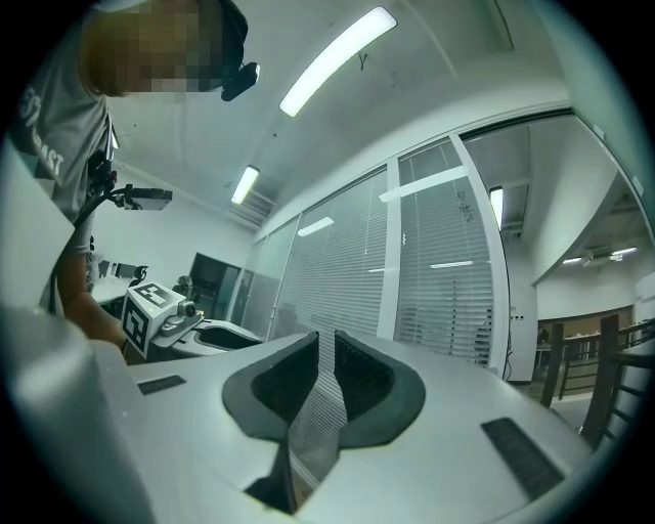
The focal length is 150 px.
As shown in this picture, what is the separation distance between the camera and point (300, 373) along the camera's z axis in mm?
77

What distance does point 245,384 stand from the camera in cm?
4.3

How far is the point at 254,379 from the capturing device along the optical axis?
0.047m

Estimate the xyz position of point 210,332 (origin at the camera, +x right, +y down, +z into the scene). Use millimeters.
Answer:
(-186, 115, 196)

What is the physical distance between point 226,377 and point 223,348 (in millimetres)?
166

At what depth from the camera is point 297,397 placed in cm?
7.5

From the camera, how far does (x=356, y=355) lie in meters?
0.079

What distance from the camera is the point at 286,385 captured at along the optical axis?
0.066 meters

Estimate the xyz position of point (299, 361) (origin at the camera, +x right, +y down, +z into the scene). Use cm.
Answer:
(-1.6, 5.8, 7.7)

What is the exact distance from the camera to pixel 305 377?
8.3cm

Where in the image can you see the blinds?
(338, 275)

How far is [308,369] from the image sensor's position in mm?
86
